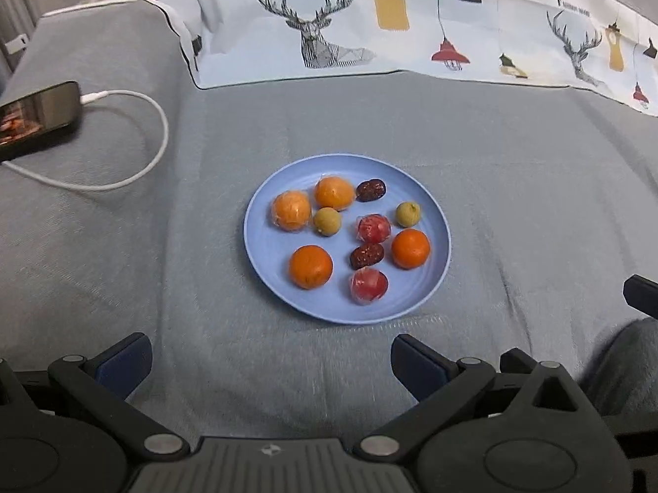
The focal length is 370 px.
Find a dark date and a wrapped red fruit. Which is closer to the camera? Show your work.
Dark date: pixel (370, 190), depth: about 37.4 cm
Wrapped red fruit: pixel (369, 285), depth: about 30.4 cm
Depths: 30.4 < 37.4
Closer: wrapped red fruit
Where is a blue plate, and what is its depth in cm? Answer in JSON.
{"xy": [270, 259], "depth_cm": 34.4}
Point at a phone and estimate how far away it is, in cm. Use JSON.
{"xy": [0, 136], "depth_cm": 22.6}
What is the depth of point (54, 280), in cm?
20.5
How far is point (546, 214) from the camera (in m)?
0.36
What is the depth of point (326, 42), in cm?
55.7
